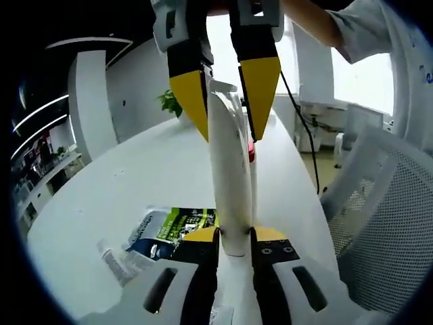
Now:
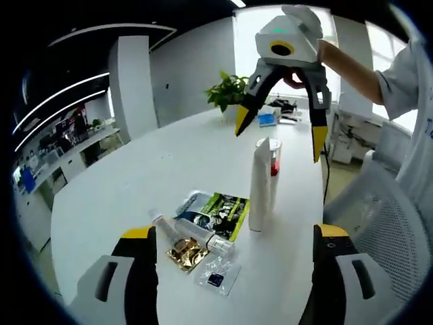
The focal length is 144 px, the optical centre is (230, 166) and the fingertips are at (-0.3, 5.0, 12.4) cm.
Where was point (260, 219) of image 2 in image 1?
[240, 237]
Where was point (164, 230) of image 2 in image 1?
[113, 270]
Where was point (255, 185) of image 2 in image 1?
[220, 171]
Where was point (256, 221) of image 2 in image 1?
[234, 240]
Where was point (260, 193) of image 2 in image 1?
[231, 188]
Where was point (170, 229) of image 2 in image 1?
[119, 268]
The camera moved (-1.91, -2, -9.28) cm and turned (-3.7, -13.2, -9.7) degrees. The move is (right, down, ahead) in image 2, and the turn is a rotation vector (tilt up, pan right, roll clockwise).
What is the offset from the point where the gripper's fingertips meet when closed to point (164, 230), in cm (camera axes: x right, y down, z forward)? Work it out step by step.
Same point in image 1: (113, 270)
Lens distortion: too large to triangulate
Estimated depth ≈ 23.6 cm
Right of the camera ≈ -12.7 cm
Down from the camera ≈ 12.3 cm
Offset = (right, down, depth) - fingertips = (-12.7, 12.3, 23.6) - (-0.3, 5.0, 12.4) = (-12.4, 7.3, 11.2) cm
Would the fingertips close on that exact spot? no
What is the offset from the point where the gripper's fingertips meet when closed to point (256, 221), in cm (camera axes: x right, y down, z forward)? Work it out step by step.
Same point in image 1: (234, 240)
Lens distortion: too large to triangulate
Estimated depth ≈ 20.9 cm
Right of the camera ≈ 4.1 cm
Down from the camera ≈ 8.4 cm
Offset = (right, down, depth) - fingertips = (4.1, 8.4, 20.9) - (-0.3, 5.0, 12.4) = (4.4, 3.4, 8.5) cm
Would the fingertips close on that exact spot? no
